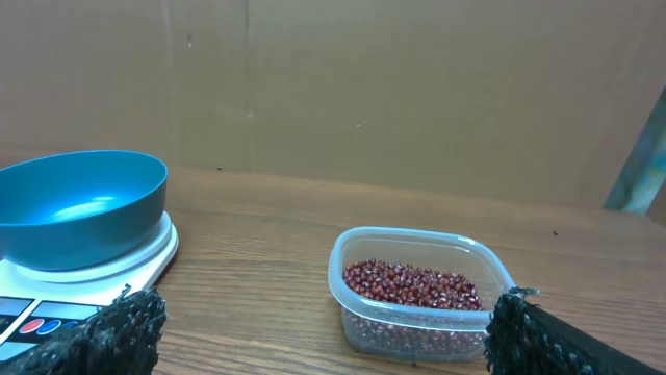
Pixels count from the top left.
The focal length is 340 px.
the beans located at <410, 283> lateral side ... right
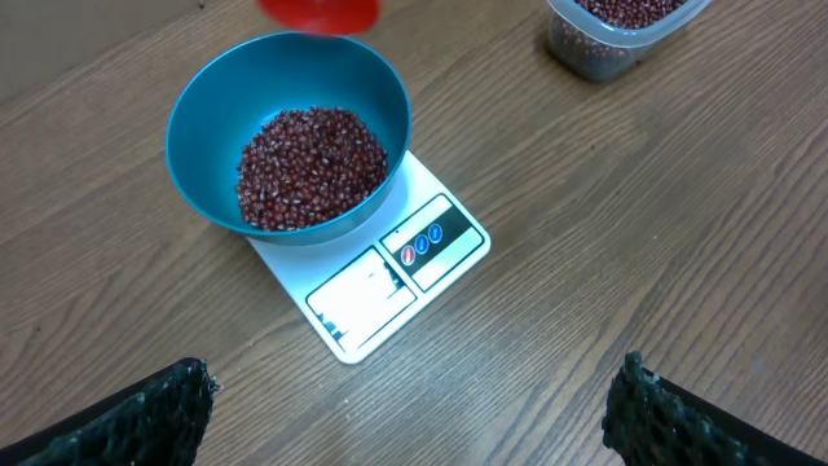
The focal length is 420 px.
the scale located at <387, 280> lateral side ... left
